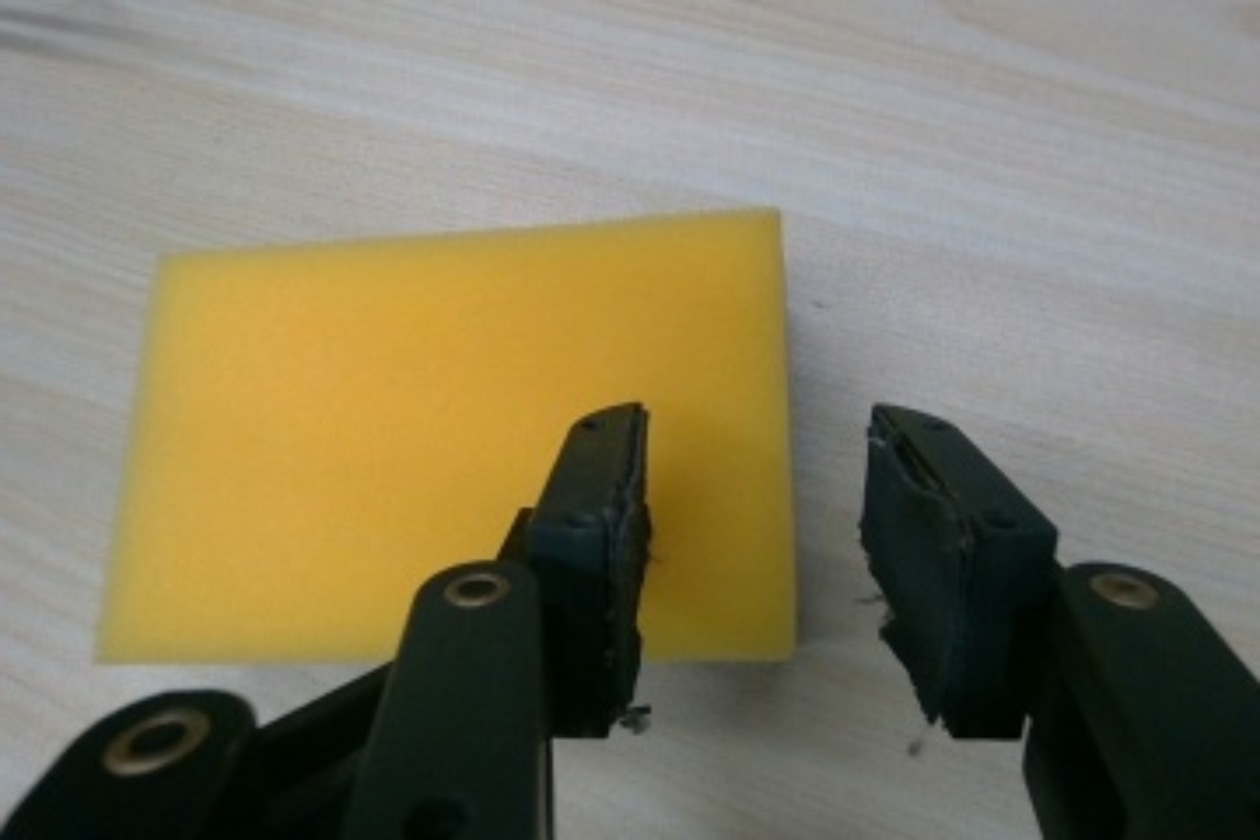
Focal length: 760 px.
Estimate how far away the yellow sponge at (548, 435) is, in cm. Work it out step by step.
True span ≈ 10.9 cm
Edges: (134, 435), (785, 435)
Apparent span = 785 - 134 = 651 px
Depth = focal length * true span / apparent span = 760 * 10.9 / 651 = 12.7 cm
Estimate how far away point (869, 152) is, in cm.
15.7
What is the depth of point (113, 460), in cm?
16.4
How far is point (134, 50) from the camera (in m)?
0.19
